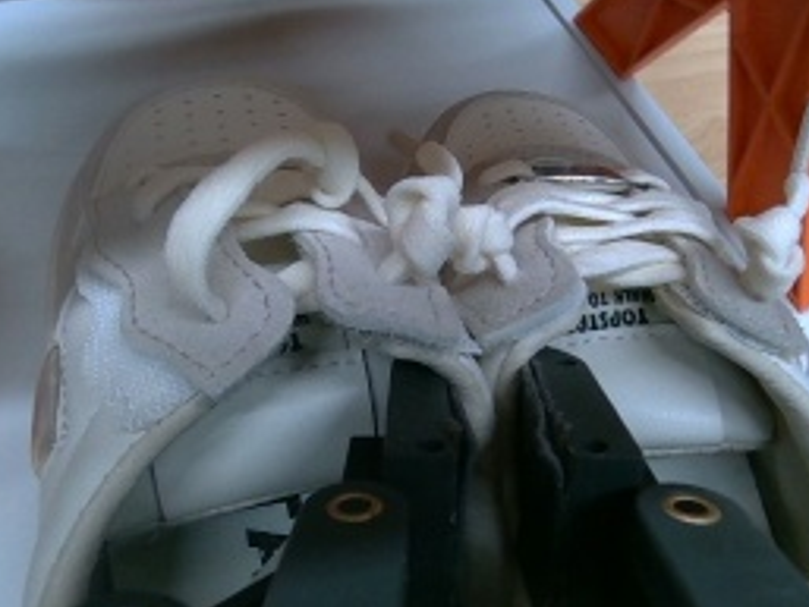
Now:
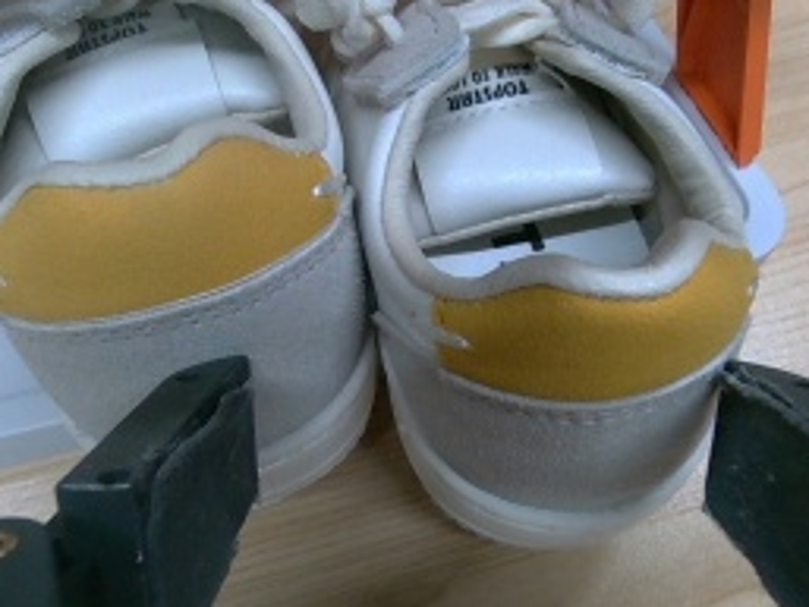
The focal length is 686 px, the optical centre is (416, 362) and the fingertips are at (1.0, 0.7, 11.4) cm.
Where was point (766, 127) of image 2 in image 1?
out of view
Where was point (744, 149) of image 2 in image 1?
[804, 295]
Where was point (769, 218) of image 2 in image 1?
out of view
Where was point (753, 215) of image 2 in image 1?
out of view
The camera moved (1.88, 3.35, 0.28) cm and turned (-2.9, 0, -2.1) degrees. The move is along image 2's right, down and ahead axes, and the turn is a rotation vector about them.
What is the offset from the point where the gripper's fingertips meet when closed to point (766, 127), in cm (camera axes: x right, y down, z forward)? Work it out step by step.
Match in image 1: out of view, so can't triangulate
Depth by eye ≈ 21.1 cm
Right of the camera ≈ 10.9 cm
Down from the camera ≈ -7.3 cm
From the fingertips = (right, down, depth) − fingertips = (10.9, -7.3, 21.1) − (1.0, 0.7, 11.4) = (9.9, -8.0, 9.7) cm
Would closing now pinch that exact spot? no
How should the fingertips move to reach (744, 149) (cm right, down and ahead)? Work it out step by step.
Match in image 1: (804, 295)
Lens distortion: small
With the camera's turn undone = (804, 295) rotated by (2.9, 0, 2.1) degrees = (809, 274)
Shift in y = 274 − 149 = 125 px
Pixels from centre = 274 − 362 = -88 px
Depth = (focal length × move down − pixels from centre × move ahead) ÷ shift = (686 × 3.35 − (-88) × 0.28) ÷ 125 = (2298.1 − (-24.64)) ÷ 125 = 2322.74 ÷ 125 = 18.6 cm
Right of the camera = (x − centre x) × depth ÷ focal length = (744 − 416) × 18.6 ÷ 686 = 8.9 cm
Down from the camera = (y − centre y) × depth ÷ focal length = (149 − 362) × 18.6 ÷ 686 = -5.8 cm
From the fingertips = (right, down, depth) − fingertips = (8.9, -5.8, 18.6) − (1.0, 0.7, 11.4) = (7.9, -6.5, 7.2) cm
Would closing now pinch that exact spot? no
